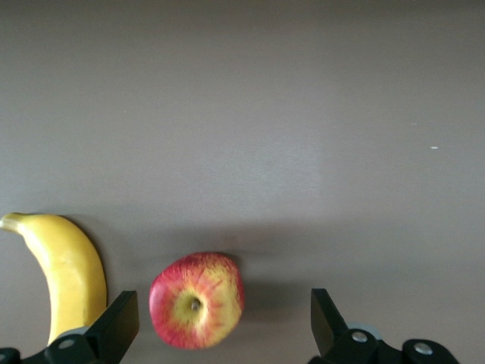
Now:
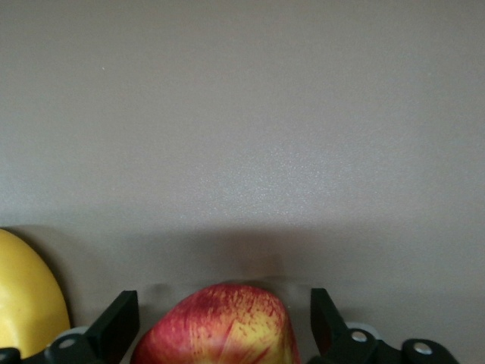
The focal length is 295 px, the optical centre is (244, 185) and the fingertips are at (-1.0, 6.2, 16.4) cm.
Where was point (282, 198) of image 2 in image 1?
[239, 201]
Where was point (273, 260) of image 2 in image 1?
[233, 239]
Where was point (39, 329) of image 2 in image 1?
[92, 276]
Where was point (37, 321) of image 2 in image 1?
[90, 271]
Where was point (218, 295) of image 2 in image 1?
[198, 257]
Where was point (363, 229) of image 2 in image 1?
[288, 222]
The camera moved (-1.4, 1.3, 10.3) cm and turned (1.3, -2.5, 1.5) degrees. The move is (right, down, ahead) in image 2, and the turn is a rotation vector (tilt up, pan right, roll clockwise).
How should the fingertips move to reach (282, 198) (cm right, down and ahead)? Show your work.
In image 1: (239, 201)
Lens distortion: small
With the camera's turn undone = (239, 201) rotated by (-1.3, 2.5, -1.5) degrees = (252, 208)
Disparity in x = 252 - 282 = -30 px
Pixels from centre = 252 - 244 = 8 px
Depth = (focal length · move right - pixels from centre · move ahead) / disparity = (295 · (-1.4) - 8 · 10.3) / (-30) = (-413 - 82.4) / (-30) = -495.4 / (-30) = 16.5 cm
Right of the camera = (x - centre x) · depth / focal length = (282 - 244) · 16.5 / 295 = 2.1 cm
Down from the camera = (y - centre y) · depth / focal length = (198 - 185) · 16.5 / 295 = 0.7 cm
Offset = (right, down, depth) - fingertips = (2.1, 0.7, 16.5) - (-1.0, 6.2, 16.4) = (3.1, -5.5, 0.1) cm
Between the fingers? no
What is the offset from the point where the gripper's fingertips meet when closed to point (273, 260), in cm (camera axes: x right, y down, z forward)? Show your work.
In image 1: (233, 239)
Lens distortion: small
With the camera's turn undone = (233, 239) rotated by (-1.3, 2.5, -1.5) degrees = (247, 246)
Disparity in x = 247 - 273 = -26 px
Pixels from centre = 247 - 244 = 3 px
Depth = (focal length · move right - pixels from centre · move ahead) / disparity = (295 · (-1.4) - 3 · 10.3) / (-26) = (-413 - 30.9) / (-26) = -443.9 / (-26) = 17.1 cm
Right of the camera = (x - centre x) · depth / focal length = (273 - 244) · 17.1 / 295 = 1.7 cm
Down from the camera = (y - centre y) · depth / focal length = (260 - 185) · 17.1 / 295 = 4.3 cm
Offset = (right, down, depth) - fingertips = (1.7, 4.3, 17.1) - (-1.0, 6.2, 16.4) = (2.7, -1.9, 0.7) cm
Between the fingers? maybe
